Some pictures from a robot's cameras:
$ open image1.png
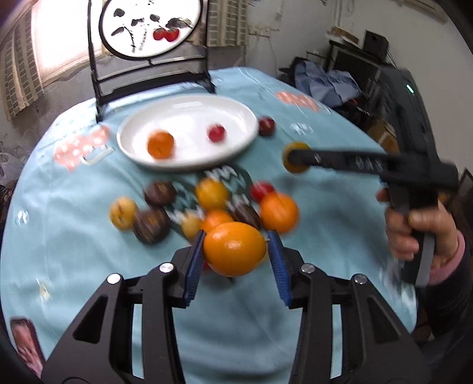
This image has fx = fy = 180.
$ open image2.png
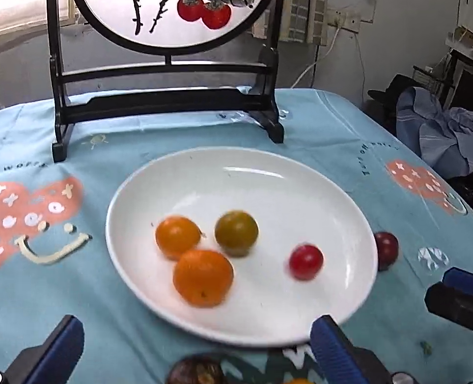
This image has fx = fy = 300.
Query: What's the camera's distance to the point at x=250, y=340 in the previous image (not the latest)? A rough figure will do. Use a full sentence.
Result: The distance from the camera to the point at x=250, y=340 in the previous image (not the latest) is 12 centimeters.
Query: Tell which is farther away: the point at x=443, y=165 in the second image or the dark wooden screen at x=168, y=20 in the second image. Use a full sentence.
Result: Of the pair the point at x=443, y=165 in the second image and the dark wooden screen at x=168, y=20 in the second image, the one farther out is the point at x=443, y=165 in the second image.
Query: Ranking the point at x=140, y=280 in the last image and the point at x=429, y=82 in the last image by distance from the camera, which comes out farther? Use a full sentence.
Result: Looking at the point at x=140, y=280 in the last image and the point at x=429, y=82 in the last image, the one further back is the point at x=429, y=82 in the last image.
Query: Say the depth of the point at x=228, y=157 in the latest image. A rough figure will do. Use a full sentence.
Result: The point at x=228, y=157 in the latest image lies at roughly 37 centimeters from the camera.
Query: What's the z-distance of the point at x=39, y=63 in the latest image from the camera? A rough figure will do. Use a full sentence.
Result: The point at x=39, y=63 in the latest image sits 82 centimeters from the camera.
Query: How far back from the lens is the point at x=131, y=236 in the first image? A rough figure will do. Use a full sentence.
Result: Along the camera's viewing axis, the point at x=131, y=236 in the first image is 18 centimeters out.
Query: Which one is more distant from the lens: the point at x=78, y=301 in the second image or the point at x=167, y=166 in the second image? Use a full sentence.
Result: Out of the point at x=78, y=301 in the second image and the point at x=167, y=166 in the second image, the one further from the camera is the point at x=167, y=166 in the second image.
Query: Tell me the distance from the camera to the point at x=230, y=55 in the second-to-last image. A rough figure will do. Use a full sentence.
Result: The distance between the lens and the point at x=230, y=55 in the second-to-last image is 99 centimeters.
